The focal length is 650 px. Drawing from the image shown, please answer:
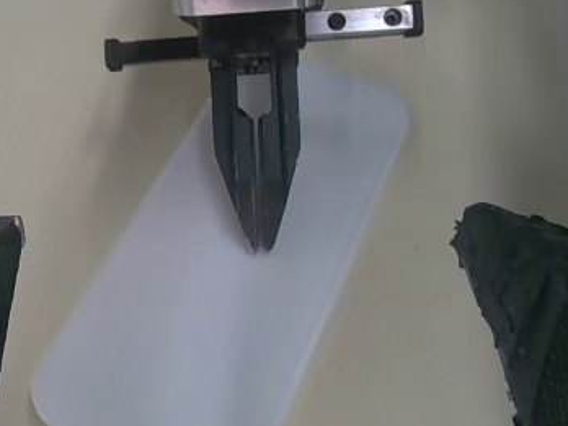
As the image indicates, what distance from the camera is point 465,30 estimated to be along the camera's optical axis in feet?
1.149

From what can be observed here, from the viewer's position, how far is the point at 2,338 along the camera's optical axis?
90 millimetres

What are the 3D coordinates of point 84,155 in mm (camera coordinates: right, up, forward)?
(-91, 26, 282)

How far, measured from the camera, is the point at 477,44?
346mm

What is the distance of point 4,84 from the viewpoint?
0.298m

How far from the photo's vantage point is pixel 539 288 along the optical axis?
0.086 metres

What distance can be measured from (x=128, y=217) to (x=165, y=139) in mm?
44

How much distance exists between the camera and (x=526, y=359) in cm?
8.9

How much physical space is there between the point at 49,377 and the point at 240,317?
3.01 inches

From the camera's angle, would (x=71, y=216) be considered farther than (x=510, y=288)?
Yes

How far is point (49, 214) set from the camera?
10.46 inches

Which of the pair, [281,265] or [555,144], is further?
[555,144]

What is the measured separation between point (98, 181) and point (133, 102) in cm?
4.7

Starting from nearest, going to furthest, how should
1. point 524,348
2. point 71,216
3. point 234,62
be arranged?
1. point 524,348
2. point 234,62
3. point 71,216

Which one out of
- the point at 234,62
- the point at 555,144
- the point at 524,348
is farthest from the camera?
the point at 555,144

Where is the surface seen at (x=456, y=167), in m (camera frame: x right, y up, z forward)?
(0.077, 0.021, 0.305)

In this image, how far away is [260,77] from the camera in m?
0.233

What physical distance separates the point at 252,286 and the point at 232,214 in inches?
1.28

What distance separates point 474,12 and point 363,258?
0.166 m

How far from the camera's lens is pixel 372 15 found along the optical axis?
0.788 ft

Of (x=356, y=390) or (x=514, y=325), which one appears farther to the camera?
(x=356, y=390)

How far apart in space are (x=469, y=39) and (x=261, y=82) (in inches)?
6.26

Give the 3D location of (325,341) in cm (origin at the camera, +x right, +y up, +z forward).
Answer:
(1.5, -5.0, 25.8)
